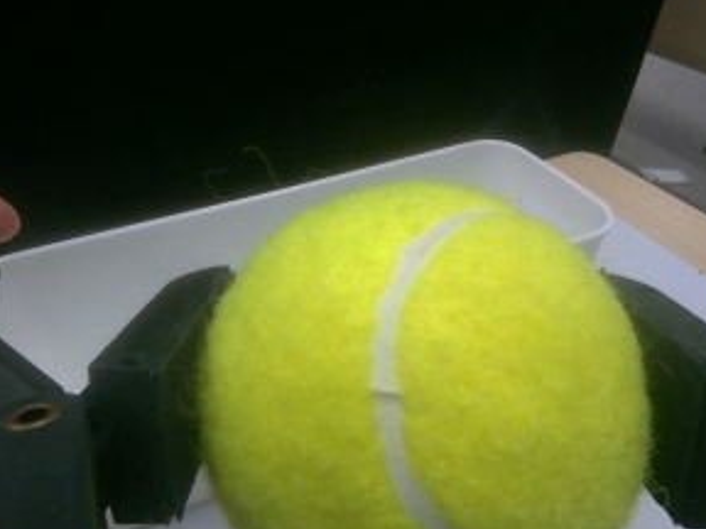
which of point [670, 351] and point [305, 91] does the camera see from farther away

point [305, 91]

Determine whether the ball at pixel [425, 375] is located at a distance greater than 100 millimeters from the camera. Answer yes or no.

no

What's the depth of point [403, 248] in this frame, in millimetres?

63

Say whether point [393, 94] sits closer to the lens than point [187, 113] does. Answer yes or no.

no

